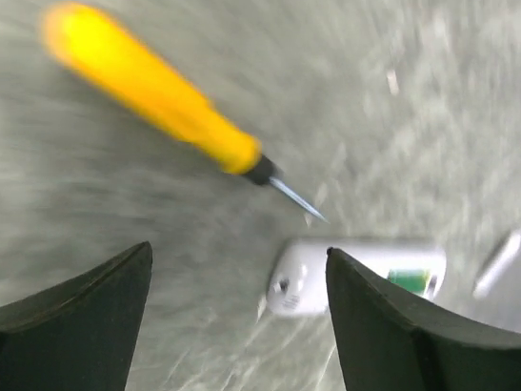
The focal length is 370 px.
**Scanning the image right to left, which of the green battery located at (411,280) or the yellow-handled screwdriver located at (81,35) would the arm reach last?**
The yellow-handled screwdriver.

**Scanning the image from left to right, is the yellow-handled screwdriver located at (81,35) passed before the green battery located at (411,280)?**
Yes.

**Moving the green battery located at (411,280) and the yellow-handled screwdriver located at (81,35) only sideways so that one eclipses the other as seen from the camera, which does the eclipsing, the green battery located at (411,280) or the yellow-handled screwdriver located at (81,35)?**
The yellow-handled screwdriver.

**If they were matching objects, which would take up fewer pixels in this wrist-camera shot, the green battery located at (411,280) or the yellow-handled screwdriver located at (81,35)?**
The green battery.

